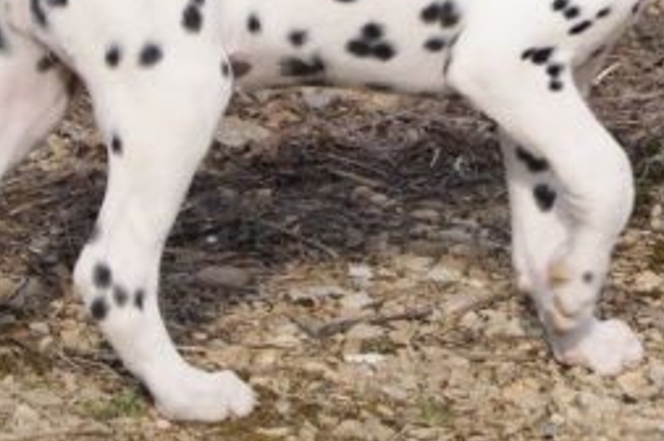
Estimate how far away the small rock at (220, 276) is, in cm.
477.7
